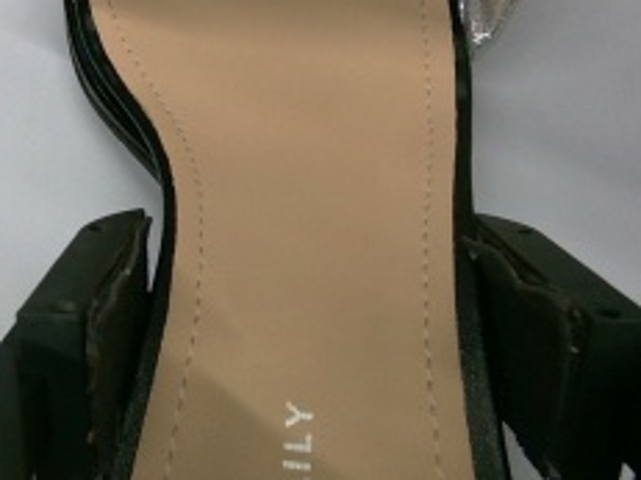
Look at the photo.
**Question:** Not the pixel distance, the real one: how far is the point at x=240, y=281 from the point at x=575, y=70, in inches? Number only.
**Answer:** 3.9

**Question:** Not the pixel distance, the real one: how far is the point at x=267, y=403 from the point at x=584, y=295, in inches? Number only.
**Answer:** 1.6

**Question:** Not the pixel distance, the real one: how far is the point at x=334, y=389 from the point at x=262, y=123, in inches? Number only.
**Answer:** 1.7

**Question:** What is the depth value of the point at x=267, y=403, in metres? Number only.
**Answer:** 0.077

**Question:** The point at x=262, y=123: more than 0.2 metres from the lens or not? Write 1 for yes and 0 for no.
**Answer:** 0

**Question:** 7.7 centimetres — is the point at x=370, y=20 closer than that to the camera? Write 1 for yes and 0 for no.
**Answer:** 0

